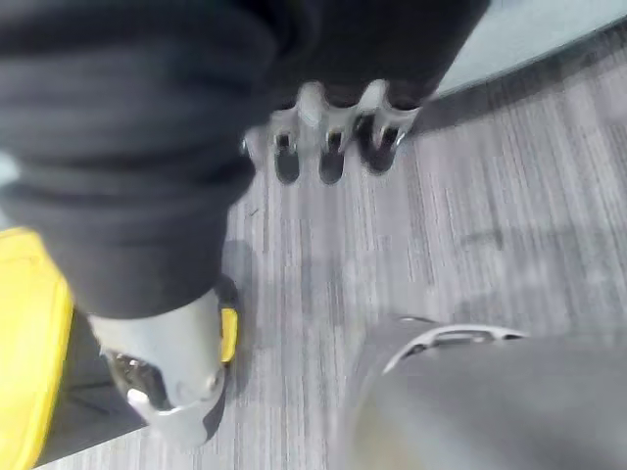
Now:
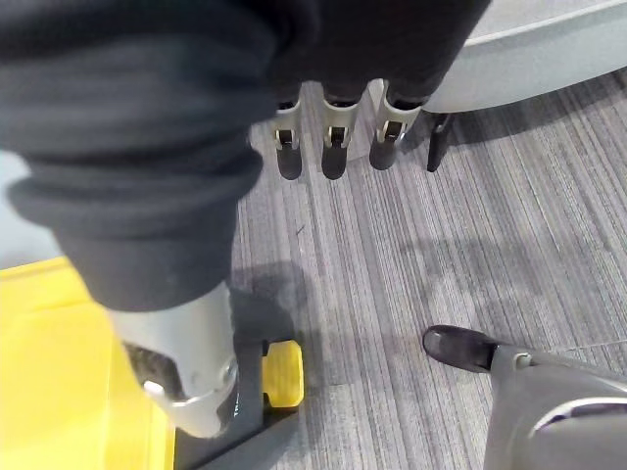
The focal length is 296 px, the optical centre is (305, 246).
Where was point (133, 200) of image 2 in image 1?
on the gripper
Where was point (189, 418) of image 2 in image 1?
on the gripper
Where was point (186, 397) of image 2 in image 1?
on the gripper
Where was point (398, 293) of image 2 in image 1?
[321, 273]
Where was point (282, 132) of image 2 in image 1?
on the gripper
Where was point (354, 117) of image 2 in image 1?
on the gripper
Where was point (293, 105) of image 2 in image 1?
on the gripper
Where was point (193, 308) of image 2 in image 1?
on the gripper
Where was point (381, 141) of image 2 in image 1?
on the gripper
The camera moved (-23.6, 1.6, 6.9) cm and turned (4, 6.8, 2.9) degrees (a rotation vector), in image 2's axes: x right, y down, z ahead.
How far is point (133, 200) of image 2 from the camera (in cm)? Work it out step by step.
In image 1: it moves with the camera, so can't triangulate
Depth by eye ≈ 4.5 cm
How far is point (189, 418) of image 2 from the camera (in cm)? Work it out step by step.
In image 1: it moves with the camera, so can't triangulate
Depth by eye ≈ 7.7 cm
